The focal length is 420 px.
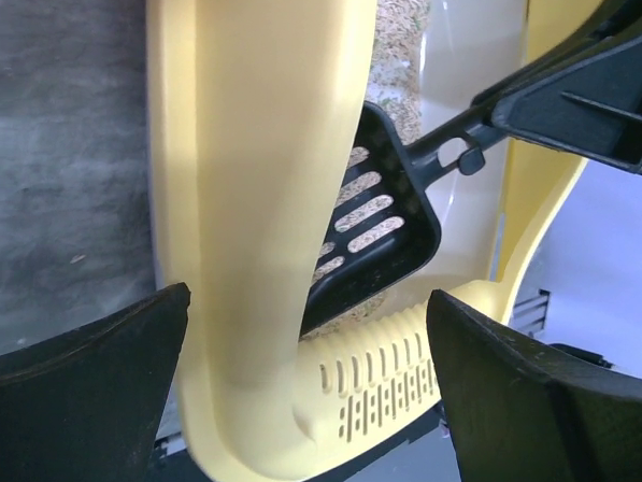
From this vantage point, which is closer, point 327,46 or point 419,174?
point 327,46

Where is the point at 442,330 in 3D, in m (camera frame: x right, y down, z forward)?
(0.037, 0.027, 0.127)

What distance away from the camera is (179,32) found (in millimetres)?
128

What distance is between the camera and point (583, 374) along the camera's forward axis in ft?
0.241

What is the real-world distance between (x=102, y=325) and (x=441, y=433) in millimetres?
533

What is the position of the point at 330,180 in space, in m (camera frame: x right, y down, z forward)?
(0.003, -0.018, 0.124)

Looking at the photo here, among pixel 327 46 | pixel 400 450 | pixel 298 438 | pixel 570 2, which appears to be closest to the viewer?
pixel 327 46

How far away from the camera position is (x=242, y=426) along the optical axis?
175 mm

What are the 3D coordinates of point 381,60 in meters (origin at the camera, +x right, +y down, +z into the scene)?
(0.046, -0.139, 0.324)

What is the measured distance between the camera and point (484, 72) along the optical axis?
35.8 centimetres

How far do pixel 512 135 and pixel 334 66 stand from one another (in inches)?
5.11

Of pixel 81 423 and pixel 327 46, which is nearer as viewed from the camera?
pixel 81 423

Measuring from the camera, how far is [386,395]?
0.253 meters

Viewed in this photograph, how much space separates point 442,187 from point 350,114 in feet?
0.933

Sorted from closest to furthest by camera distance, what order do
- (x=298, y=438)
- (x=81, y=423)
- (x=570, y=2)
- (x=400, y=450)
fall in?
(x=81, y=423), (x=298, y=438), (x=570, y=2), (x=400, y=450)

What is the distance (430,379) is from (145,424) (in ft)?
0.691

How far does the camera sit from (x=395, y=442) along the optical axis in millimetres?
457

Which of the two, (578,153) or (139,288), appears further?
(139,288)

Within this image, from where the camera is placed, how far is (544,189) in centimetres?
32.0

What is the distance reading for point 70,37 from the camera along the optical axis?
0.189 metres

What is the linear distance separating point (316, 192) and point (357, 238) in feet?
0.357

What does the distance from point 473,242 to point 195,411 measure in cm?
27.1

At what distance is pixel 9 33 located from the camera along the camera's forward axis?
175 mm
